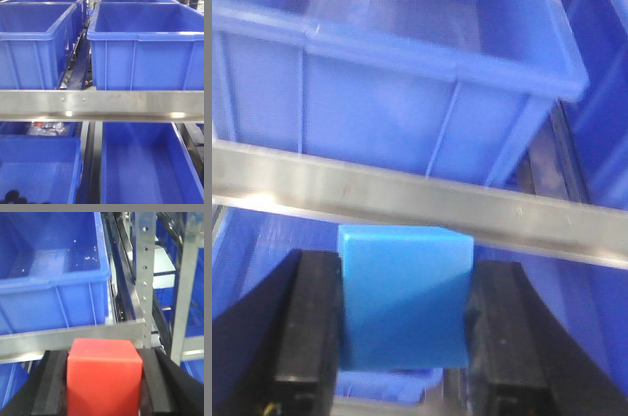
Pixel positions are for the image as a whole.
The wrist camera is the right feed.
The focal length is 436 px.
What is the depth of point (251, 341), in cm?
7.5
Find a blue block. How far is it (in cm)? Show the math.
Position in the image: (405, 297)
Edges: (405, 226), (405, 369)
Size in pixels = 369 − 226 = 143 px
True size ≈ 3.8 cm
Distance = focal length × true size / size in pixels = 436 × 3.8 / 143 = 11.6 cm
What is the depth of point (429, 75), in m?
0.378
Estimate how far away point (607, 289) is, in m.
0.926
